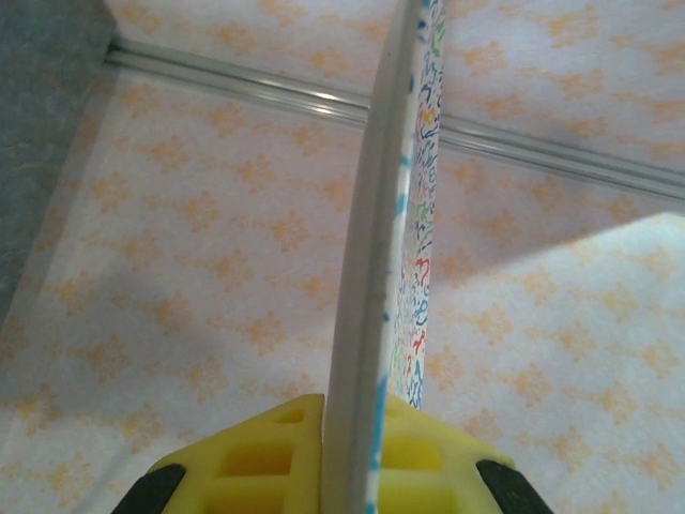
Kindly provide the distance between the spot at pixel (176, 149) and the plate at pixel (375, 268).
590 mm
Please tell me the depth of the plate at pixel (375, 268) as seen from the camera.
69 mm
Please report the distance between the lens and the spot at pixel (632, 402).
582 mm
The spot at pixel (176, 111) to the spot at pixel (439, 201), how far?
401 mm
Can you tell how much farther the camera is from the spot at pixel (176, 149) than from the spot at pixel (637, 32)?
167 mm
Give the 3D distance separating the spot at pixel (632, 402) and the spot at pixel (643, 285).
172 mm
